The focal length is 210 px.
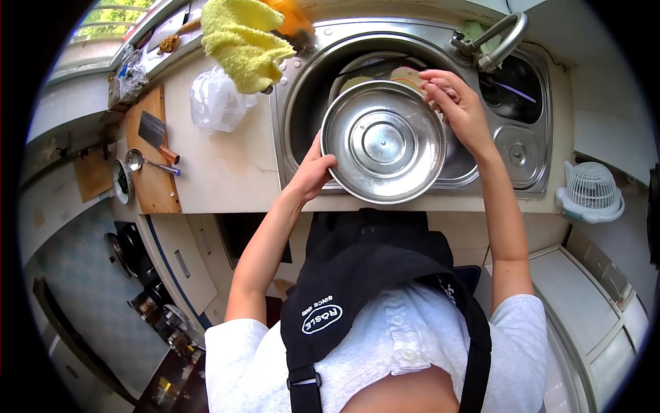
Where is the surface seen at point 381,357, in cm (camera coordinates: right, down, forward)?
(3.3, 11.6, 14.5)

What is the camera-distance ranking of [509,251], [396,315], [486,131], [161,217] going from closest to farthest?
[396,315]
[486,131]
[509,251]
[161,217]

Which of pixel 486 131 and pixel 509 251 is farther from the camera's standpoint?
pixel 509 251

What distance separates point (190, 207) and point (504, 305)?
0.899m

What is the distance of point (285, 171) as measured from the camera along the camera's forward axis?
1.741ft

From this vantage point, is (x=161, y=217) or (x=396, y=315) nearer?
(x=396, y=315)

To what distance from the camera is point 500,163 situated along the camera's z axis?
0.748 ft

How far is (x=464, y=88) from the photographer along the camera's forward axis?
0.653ft

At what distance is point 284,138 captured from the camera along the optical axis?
0.501m

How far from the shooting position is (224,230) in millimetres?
1580

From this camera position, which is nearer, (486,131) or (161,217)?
(486,131)

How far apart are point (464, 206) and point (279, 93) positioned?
0.564m

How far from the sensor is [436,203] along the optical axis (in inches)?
20.20

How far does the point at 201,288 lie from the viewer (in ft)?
3.983

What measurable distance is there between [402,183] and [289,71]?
380 millimetres

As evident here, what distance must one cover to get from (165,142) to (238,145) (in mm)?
330

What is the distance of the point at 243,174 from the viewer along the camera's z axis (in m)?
0.553

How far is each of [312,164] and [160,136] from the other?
0.619 meters

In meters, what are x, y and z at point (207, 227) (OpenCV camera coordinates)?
(-0.982, 0.073, 1.331)

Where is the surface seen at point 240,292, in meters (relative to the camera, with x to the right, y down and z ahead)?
(-0.175, 0.129, 0.319)

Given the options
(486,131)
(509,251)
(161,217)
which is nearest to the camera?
(486,131)

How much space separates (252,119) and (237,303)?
1.437 feet

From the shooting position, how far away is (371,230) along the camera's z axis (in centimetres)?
39.1
